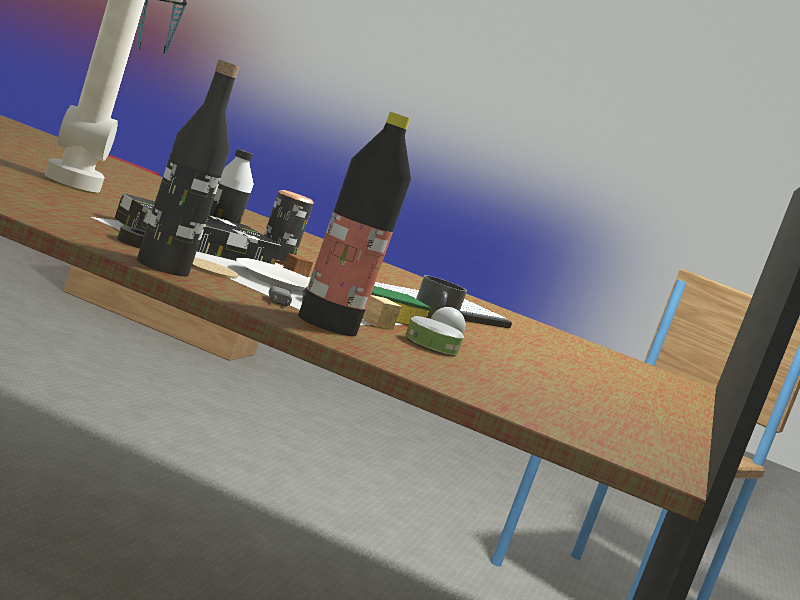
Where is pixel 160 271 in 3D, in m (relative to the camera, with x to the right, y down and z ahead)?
(-0.331, -0.039, 1.668)

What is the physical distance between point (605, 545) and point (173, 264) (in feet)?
7.364

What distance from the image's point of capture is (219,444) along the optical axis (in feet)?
10.605

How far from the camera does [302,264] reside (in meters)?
2.029

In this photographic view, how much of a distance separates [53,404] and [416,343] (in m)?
1.588

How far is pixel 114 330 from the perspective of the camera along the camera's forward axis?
404.6 cm

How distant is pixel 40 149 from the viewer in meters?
2.551

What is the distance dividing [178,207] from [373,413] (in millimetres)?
2571

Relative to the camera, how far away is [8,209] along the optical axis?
1.730 metres

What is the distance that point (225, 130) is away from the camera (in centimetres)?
166.9

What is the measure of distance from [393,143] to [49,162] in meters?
0.806

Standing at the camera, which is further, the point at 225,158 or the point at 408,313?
the point at 408,313

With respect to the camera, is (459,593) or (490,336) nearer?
(490,336)

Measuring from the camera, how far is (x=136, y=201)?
1931mm

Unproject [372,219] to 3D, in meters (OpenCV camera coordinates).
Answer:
(-0.037, -0.110, 1.642)

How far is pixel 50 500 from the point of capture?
8.138 feet

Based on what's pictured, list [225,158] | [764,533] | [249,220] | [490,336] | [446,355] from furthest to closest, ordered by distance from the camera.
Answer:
1. [764,533]
2. [249,220]
3. [490,336]
4. [446,355]
5. [225,158]
